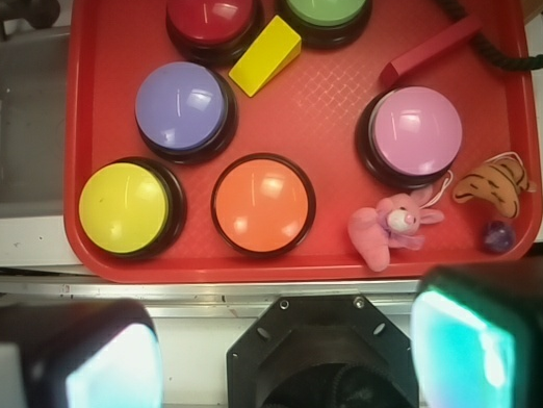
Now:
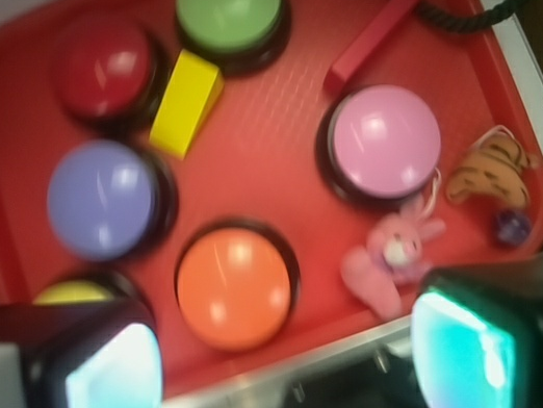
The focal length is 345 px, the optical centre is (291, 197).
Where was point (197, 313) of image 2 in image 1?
[225, 219]
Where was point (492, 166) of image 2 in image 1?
[496, 177]
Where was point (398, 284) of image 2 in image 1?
[391, 247]
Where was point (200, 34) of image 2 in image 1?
[294, 6]
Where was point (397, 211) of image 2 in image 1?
[409, 194]
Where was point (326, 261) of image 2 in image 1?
[337, 217]
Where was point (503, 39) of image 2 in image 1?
[538, 84]
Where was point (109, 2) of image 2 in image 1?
out of view
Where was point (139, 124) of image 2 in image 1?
[224, 62]
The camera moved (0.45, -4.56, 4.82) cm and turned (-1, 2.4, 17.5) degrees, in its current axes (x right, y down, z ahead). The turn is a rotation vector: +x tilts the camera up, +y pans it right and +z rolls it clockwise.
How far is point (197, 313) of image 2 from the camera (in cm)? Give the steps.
Same point in image 1: (225, 219)
Lens distortion: small
Without the rotation = (225, 219) rotated by (1, -2.4, -17.5) degrees = (219, 234)
Shift in y = 234 - 313 = -79 px
Pixels from centre = 234 - 197 = 37 px
Depth = (focal length * move down - pixels from centre * move ahead) / shift = (345 * (-4.56) - 37 * 4.82) / (-79) = (-1573.2 - 178.34) / (-79) = -1751.54 / (-79) = 22.2 cm
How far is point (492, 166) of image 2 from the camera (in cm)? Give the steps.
Same point in image 1: (496, 177)
Lens distortion: too large to triangulate
Depth by eye ≈ 22.0 cm
